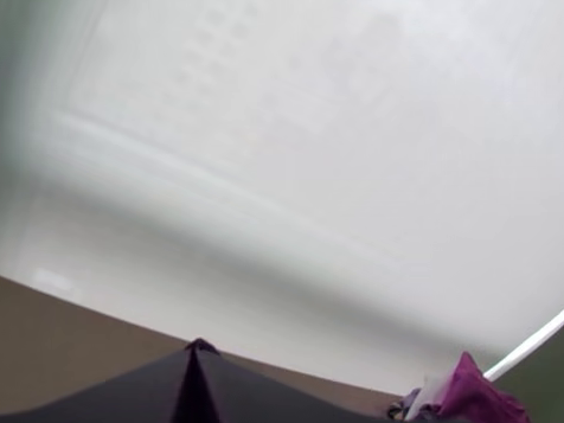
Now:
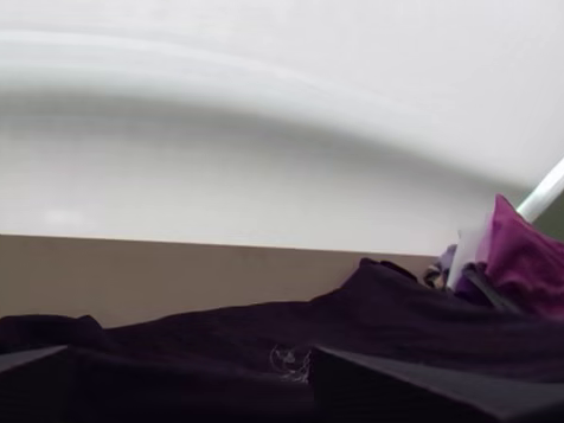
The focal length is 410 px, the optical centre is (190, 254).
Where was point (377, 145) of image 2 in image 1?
[370, 296]
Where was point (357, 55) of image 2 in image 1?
[371, 224]
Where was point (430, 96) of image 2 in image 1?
[423, 263]
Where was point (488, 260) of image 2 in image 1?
[443, 403]
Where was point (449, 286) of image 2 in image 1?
[406, 421]
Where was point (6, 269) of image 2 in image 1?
[53, 328]
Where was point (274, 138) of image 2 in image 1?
[289, 276]
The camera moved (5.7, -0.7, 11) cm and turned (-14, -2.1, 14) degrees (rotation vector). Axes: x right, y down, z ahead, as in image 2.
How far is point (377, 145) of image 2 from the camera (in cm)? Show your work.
In image 1: (370, 296)
Lens distortion: too large to triangulate
Estimated depth ≈ 56.8 cm
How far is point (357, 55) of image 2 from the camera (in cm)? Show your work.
In image 1: (371, 224)
Lens distortion: too large to triangulate
Estimated depth ≈ 42.6 cm
